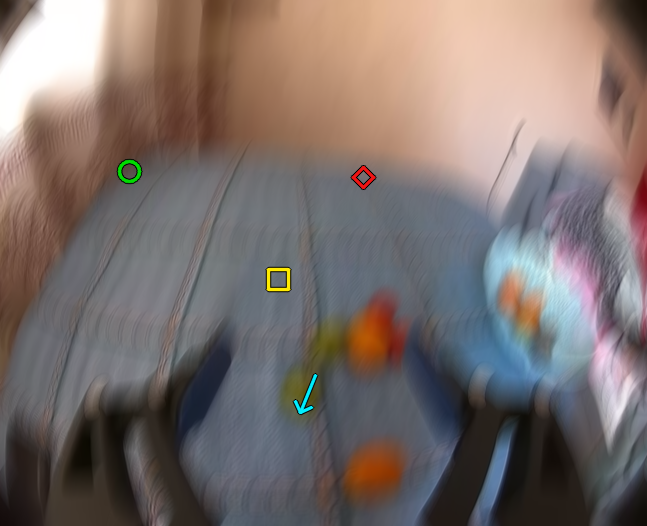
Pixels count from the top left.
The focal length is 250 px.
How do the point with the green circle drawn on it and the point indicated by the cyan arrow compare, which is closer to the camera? The point indicated by the cyan arrow
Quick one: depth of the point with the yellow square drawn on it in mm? Approx. 260 mm
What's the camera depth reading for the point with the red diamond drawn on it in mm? Approx. 476 mm
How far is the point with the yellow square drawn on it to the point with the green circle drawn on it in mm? Approx. 407 mm
